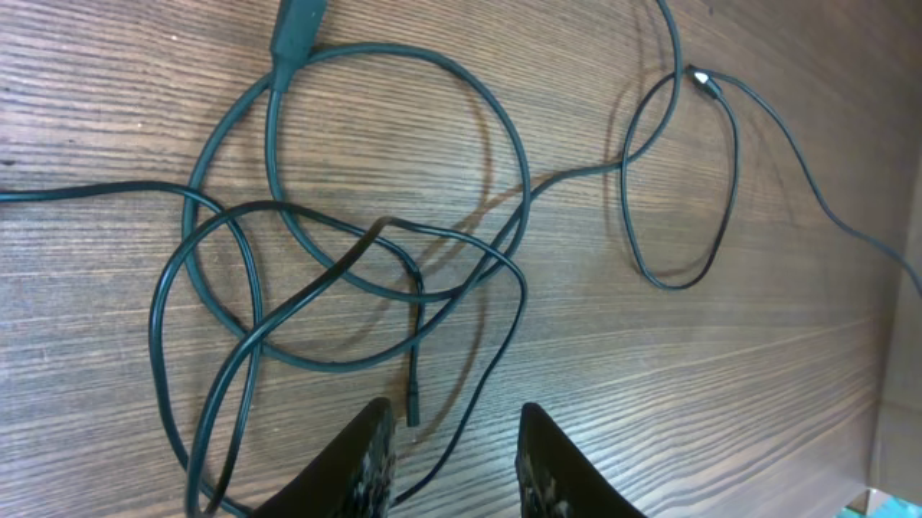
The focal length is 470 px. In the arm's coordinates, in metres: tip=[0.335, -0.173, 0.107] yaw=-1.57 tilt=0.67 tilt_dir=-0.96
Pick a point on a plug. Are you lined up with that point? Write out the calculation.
Plug: pixel (285, 59)
Spot straight below the gripper: (301, 316)
Error right in the picture ≈ -0.009 m
Error up in the picture ≈ 0.099 m
Picture right, in the arm's axes = (cos(yaw), sin(yaw)) = (cos(-1.57), sin(-1.57)) = (0.001, -1.000)
Picture up, in the arm's axes = (-sin(yaw), cos(yaw)) = (1.000, 0.001)
Move = error right * picture right + error up * picture up = -0.009 * (0.001, -1.000) + 0.099 * (1.000, 0.001) = (0.099, 0.009) m
New position = tip + move = (0.335, -0.173) + (0.099, 0.009) = (0.434, -0.164) m
Length of the move = sqrt(0.099^2 + 0.009^2) = 0.099 m
Lined up (within 0.02 m)? 0.099 >= 0.02, so no
